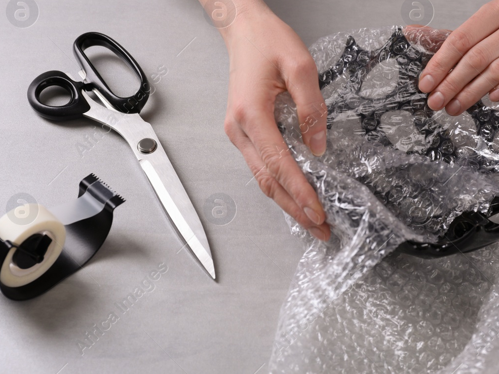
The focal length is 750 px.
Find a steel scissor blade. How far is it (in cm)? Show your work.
Position in the image: (159, 178)
Opposite edges: (99, 94), (214, 278)
Apparent size = sqrt((214 - 99)^2 + (278 - 94)^2) = 217 px
Real size ≈ 17.2 cm
Depth = focal length * real size / apparent size = 750 * 17.2 / 217 = 59.4 cm
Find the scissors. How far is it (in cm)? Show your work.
Position in the image: (128, 129)
Opposite edges: (73, 44), (213, 279)
Apparent size = sqrt((213 - 73)^2 + (279 - 44)^2) = 274 px
Real size ≈ 23.1 cm
Depth = focal length * real size / apparent size = 750 * 23.1 / 274 = 63.2 cm
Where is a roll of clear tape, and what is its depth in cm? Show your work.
Position in the image: (22, 232)
Opposite edges: (17, 286), (38, 204)
Apparent size = sqrt((38 - 17)^2 + (286 - 204)^2) = 85 px
Real size ≈ 5.8 cm
Depth = focal length * real size / apparent size = 750 * 5.8 / 85 = 51.2 cm
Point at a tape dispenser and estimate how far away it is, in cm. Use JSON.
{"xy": [42, 240], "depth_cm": 52.0}
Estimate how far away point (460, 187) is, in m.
0.57
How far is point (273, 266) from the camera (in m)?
0.56
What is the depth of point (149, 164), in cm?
60.2
